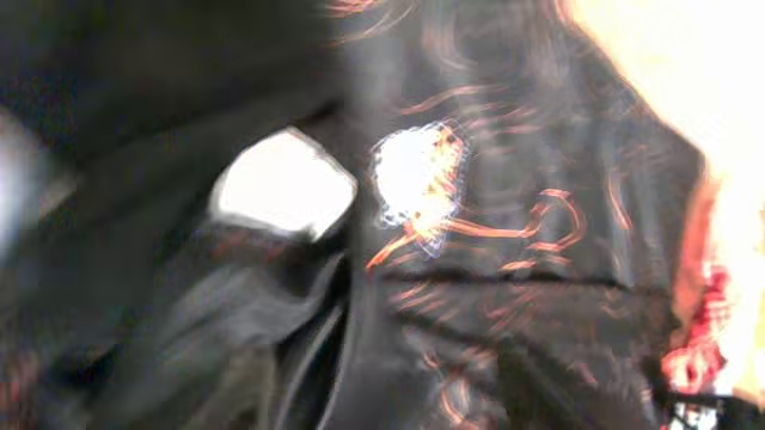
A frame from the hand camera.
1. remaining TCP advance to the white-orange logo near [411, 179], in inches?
The forward offset of the white-orange logo near [411, 179] from the gripper's fingertips along the approach axis is 5.2 in.
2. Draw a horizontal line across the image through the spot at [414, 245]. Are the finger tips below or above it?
The finger tips appear below the spot at [414, 245] in the image.
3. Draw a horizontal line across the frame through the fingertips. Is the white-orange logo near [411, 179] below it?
No.
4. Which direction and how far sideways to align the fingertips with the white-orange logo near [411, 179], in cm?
The side-to-side move that centers the gripper on the white-orange logo near [411, 179] is 1.5 cm to the right.
